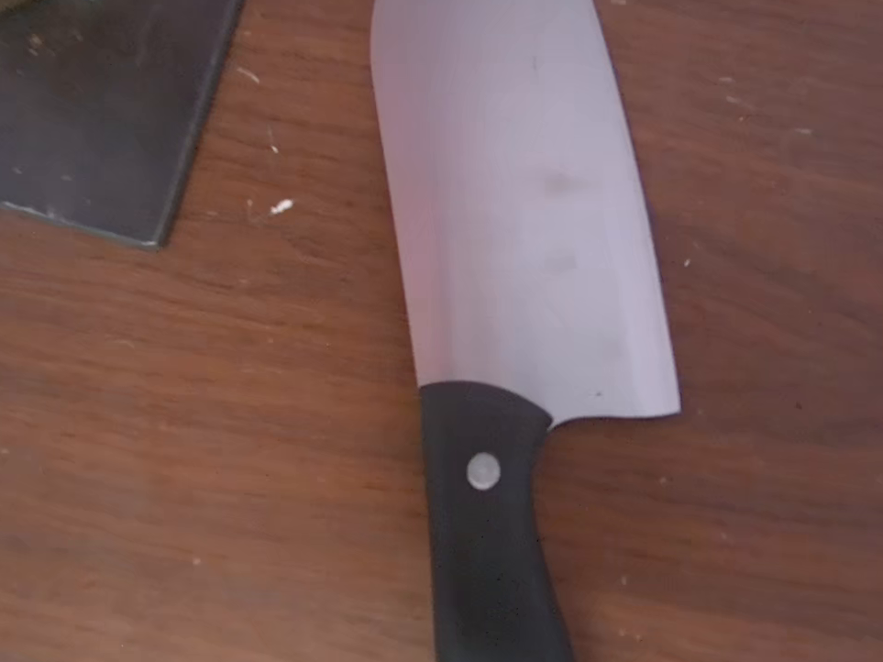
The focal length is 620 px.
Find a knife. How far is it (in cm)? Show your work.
Position in the image: (541, 346)
Edge pixels: (421, 403), (675, 375)
Span in pixels = √((675 - 421)² + (403 - 375)²) = 256 px
Real span ≈ 6.5 cm
Distance = focal length · real span / span in pixels = 620 · 6.5 / 256 = 15.7 cm
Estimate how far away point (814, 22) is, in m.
0.174
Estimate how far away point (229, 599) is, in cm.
16.0
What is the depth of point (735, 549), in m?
0.154
